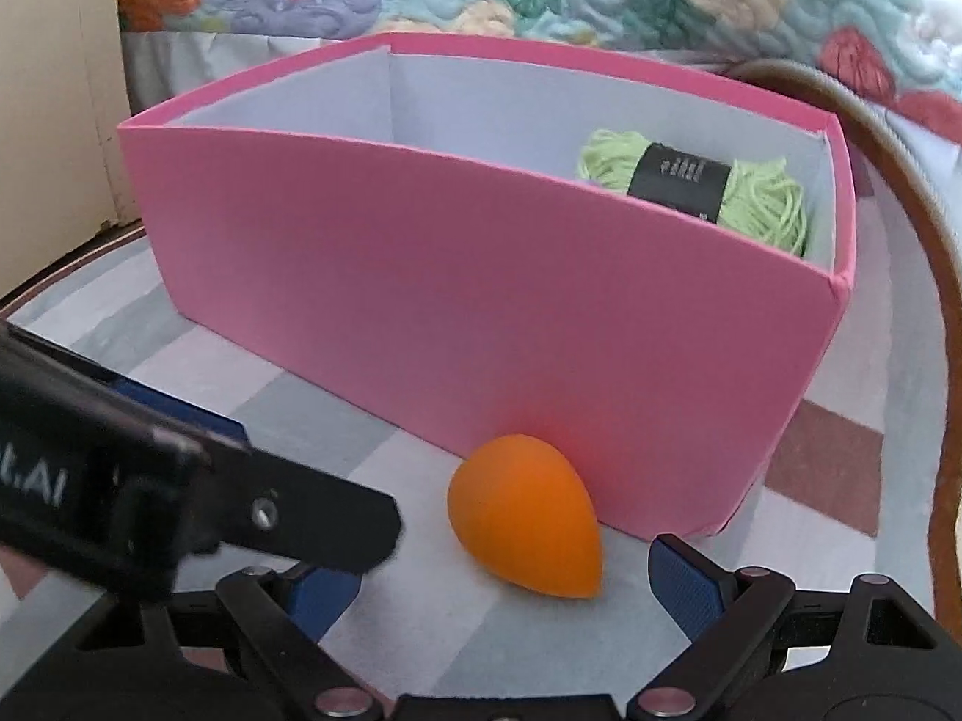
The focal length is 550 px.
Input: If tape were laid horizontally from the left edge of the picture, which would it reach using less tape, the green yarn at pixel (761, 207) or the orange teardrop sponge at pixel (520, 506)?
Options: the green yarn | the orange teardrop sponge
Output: the orange teardrop sponge
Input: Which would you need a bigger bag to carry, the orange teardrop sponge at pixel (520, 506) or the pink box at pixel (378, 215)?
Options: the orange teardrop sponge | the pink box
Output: the pink box
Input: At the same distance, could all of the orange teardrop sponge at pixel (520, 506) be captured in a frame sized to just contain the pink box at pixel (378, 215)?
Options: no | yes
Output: yes
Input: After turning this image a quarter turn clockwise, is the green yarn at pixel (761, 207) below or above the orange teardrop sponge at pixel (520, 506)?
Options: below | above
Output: below
